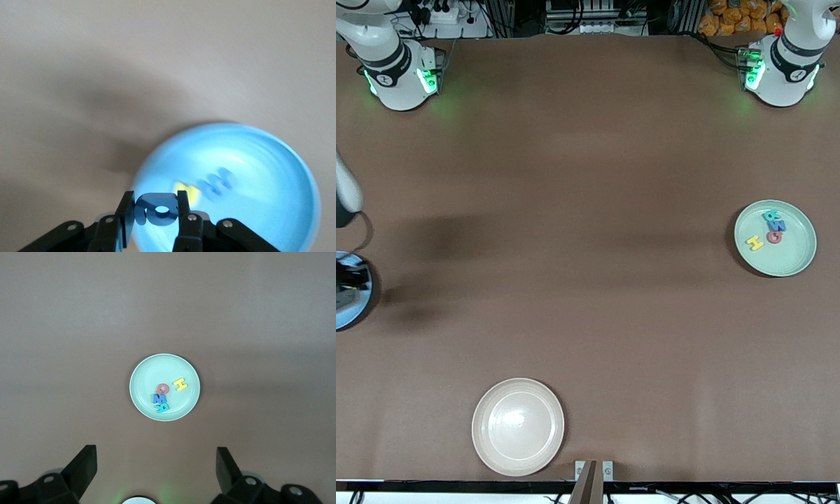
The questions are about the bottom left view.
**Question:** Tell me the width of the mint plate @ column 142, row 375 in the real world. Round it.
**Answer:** About 20 centimetres

